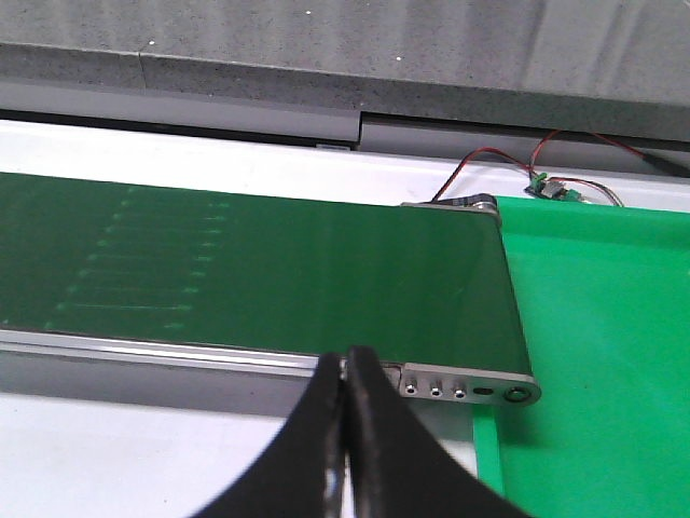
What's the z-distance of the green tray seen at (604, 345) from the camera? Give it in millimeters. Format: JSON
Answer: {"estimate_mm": 381}
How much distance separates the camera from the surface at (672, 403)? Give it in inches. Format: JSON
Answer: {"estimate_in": 13.7}
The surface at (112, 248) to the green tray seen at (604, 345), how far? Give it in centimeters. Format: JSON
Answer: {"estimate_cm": 34.7}
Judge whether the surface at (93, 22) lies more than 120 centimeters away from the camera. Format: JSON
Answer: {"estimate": false}
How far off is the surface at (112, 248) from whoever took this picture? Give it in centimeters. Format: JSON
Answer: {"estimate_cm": 35.1}
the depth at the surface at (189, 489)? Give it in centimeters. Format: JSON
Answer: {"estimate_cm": 30.6}
